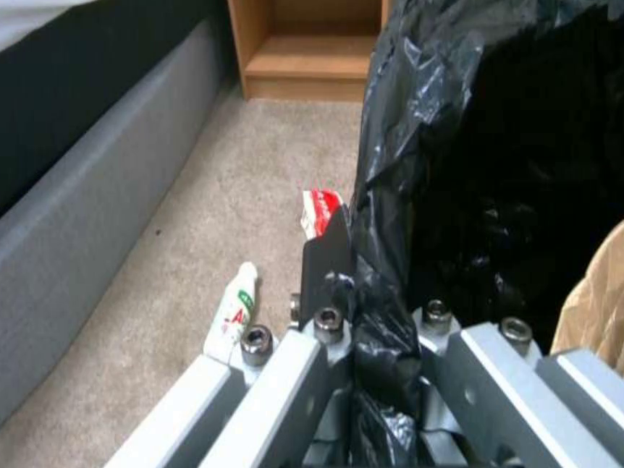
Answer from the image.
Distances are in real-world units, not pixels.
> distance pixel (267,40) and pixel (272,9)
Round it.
10 cm
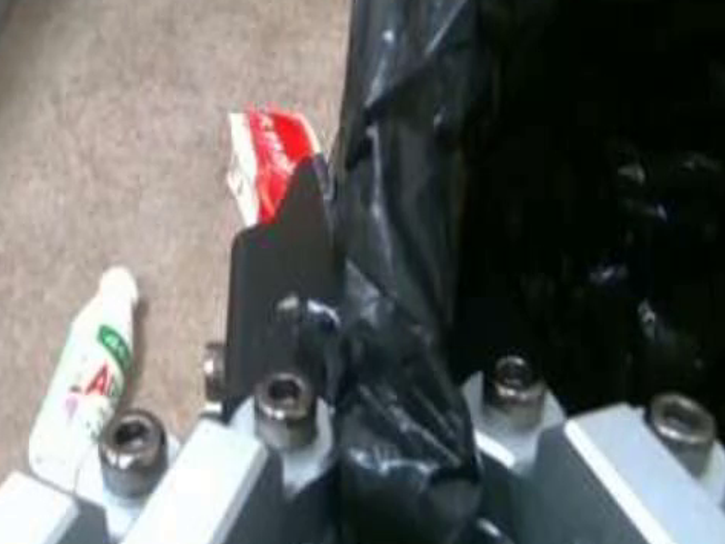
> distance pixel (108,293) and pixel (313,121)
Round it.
25 cm
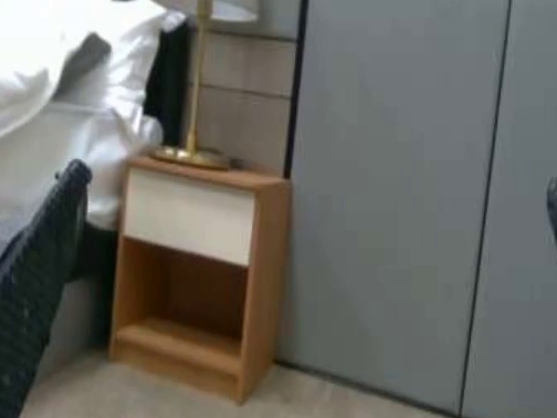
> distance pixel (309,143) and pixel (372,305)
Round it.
39 cm
